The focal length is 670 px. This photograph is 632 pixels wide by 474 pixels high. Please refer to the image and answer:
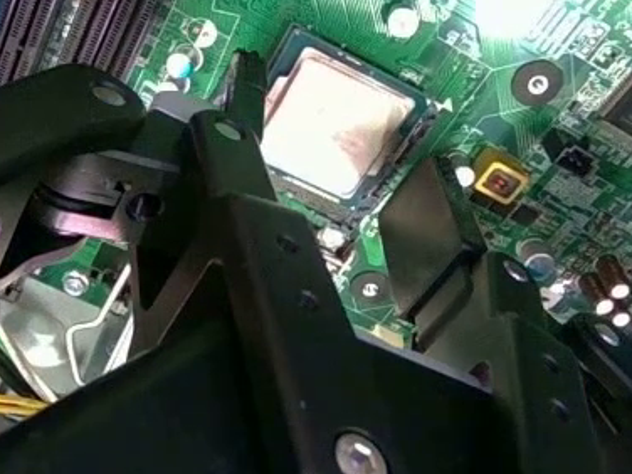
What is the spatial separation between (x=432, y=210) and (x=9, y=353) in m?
0.142

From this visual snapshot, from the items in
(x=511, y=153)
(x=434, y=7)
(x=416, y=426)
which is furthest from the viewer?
(x=511, y=153)

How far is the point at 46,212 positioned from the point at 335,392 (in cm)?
5.6

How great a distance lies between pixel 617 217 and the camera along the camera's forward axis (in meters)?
0.186

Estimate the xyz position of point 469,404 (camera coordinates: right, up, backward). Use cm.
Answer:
(2.0, -2.2, -9.1)

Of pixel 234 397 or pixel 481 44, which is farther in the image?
pixel 481 44

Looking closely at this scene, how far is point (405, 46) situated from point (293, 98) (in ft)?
0.098

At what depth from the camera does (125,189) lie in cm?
10.5

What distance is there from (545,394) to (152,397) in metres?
0.052

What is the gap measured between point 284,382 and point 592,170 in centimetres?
12.3

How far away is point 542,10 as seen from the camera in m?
0.152

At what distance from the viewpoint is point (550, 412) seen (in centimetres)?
8.8

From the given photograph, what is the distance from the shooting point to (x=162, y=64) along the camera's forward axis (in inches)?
6.33

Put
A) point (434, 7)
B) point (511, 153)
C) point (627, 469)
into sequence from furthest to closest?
point (511, 153) → point (434, 7) → point (627, 469)

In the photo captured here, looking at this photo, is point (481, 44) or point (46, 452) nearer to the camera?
point (46, 452)

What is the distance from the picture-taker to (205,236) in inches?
3.63

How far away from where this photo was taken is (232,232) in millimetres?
86

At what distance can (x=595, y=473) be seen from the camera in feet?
0.272

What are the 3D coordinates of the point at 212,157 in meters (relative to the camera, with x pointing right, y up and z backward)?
(-0.016, 0.012, -0.102)

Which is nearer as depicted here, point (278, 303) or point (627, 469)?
point (278, 303)

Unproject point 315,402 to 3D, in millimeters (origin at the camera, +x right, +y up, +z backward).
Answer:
(0, -16, -68)

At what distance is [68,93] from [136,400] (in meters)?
0.053

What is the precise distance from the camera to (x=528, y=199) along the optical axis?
18.3 centimetres
